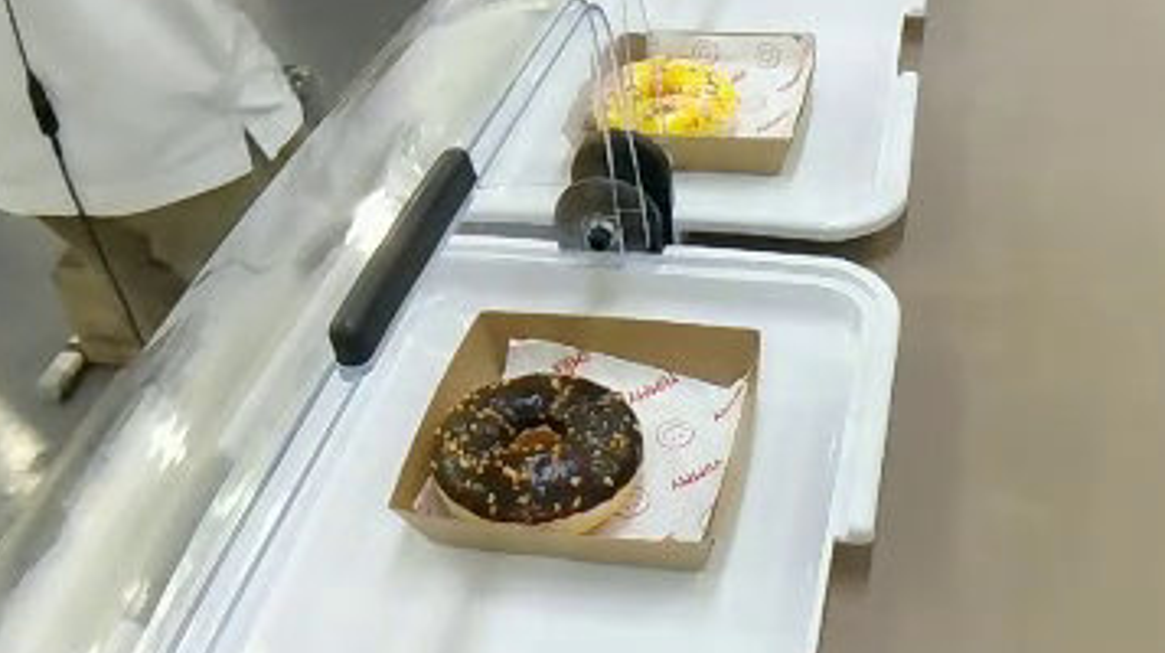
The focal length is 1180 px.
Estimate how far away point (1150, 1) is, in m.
0.877
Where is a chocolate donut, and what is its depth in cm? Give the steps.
Pixel: (533, 452)
Edges: (438, 439), (642, 462)
Apparent size = sqrt((642 - 438)^2 + (462 - 439)^2) = 205 px
Physical size ≈ 9.2 cm
Depth = focal length * physical size / apparent size = 1180 * 9.2 / 205 = 53.0 cm
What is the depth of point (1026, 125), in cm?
74.3
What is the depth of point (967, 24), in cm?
84.5
